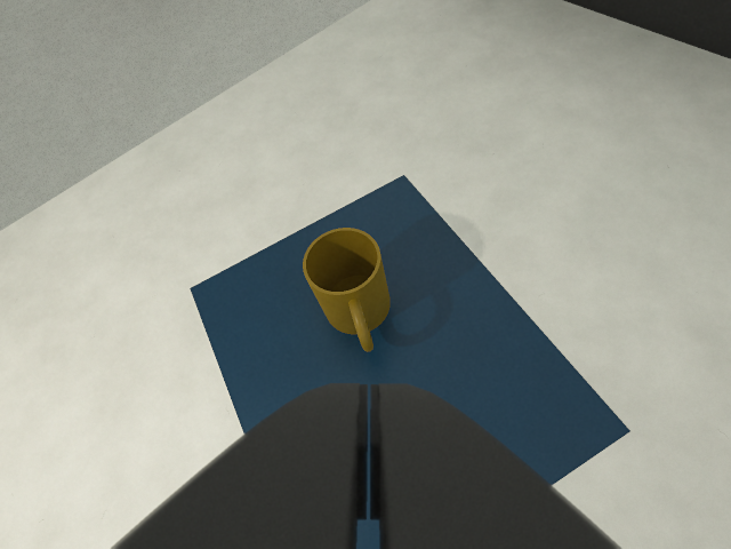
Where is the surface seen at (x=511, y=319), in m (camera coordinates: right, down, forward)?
(0.142, 0.044, 0.416)

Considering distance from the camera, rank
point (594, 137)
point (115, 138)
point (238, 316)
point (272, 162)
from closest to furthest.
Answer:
point (238, 316) → point (594, 137) → point (272, 162) → point (115, 138)

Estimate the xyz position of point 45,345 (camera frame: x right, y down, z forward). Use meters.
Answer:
(-0.361, 0.080, 0.482)

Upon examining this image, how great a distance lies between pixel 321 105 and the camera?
625mm

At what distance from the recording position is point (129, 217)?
566 millimetres

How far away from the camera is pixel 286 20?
2.072 m

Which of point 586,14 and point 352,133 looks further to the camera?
point 586,14

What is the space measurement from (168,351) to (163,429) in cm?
8.1

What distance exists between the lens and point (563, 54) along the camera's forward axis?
0.604 metres

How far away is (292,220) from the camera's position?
1.714 ft

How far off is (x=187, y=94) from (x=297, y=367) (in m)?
1.844

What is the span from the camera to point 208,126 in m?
0.640

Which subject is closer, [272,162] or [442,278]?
[442,278]

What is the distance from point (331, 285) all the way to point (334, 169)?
0.179m

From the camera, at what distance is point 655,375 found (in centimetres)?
37.2

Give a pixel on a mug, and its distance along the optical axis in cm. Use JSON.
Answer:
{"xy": [347, 270], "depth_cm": 45.2}

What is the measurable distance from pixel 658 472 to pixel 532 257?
0.213 metres

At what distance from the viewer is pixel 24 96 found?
2069mm
